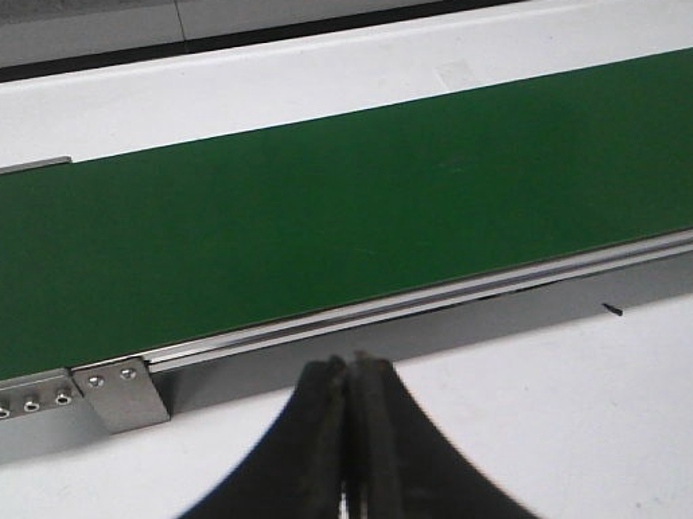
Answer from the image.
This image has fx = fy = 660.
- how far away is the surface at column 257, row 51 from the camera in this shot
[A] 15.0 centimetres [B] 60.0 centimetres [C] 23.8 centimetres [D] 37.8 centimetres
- [B]
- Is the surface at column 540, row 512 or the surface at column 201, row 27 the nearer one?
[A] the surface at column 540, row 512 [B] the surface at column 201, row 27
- [A]
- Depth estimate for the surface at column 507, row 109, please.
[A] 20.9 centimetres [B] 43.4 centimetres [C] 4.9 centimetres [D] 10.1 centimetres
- [B]
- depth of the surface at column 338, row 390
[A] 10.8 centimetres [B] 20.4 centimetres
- [A]
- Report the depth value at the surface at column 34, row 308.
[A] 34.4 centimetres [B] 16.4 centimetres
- [A]
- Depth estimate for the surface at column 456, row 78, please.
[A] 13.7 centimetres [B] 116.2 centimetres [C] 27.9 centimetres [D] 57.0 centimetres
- [D]
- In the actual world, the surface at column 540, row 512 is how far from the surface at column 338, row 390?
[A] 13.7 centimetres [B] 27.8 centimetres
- [B]
